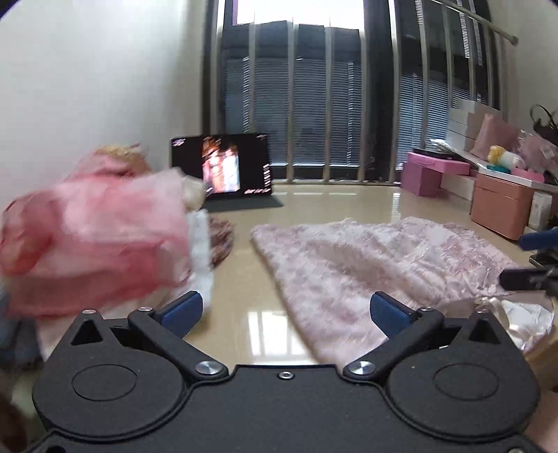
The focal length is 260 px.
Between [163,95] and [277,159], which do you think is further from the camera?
[277,159]

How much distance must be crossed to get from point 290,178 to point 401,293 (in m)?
0.72

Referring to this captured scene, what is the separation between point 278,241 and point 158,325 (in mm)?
341

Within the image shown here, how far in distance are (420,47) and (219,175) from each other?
3.060 ft

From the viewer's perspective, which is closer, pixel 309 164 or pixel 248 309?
pixel 248 309

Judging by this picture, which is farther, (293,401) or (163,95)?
(163,95)

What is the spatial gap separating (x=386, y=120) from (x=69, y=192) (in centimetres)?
100.7

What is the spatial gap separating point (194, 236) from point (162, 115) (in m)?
0.52

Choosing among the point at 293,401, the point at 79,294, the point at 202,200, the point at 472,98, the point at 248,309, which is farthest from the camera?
the point at 472,98

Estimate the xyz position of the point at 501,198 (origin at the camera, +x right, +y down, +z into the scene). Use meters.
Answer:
(0.516, -0.074, 0.462)

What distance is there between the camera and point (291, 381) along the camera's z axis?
5.4 centimetres

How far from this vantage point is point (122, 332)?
0.245ft

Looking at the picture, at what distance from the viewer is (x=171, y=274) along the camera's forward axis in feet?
0.82

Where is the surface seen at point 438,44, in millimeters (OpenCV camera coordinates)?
(645, -783, 742)

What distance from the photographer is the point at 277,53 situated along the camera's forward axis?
776 mm

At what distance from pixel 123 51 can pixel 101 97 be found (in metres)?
0.14

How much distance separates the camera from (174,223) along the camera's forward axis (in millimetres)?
280

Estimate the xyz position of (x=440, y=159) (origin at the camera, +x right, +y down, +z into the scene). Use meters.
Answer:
(0.499, -0.225, 0.712)

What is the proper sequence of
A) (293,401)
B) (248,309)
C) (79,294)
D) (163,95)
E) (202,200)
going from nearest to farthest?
(293,401) < (79,294) < (248,309) < (202,200) < (163,95)

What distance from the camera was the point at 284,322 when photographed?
0.26m

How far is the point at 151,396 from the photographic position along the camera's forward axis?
43mm

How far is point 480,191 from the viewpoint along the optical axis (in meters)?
0.54

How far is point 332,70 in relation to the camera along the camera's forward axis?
0.78m
